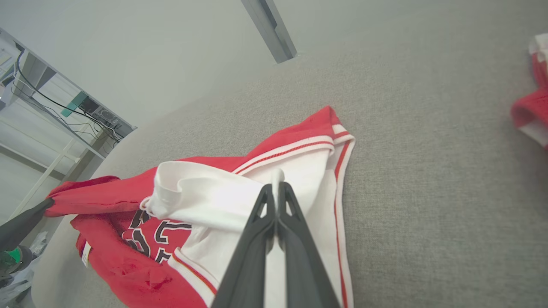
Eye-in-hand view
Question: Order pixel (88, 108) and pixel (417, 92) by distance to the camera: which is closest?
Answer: Pixel (417, 92).

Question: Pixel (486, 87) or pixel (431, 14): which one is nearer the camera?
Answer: Pixel (486, 87).

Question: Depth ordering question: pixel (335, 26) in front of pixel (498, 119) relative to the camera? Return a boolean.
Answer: False

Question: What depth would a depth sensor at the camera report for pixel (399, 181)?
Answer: 13.5 centimeters.

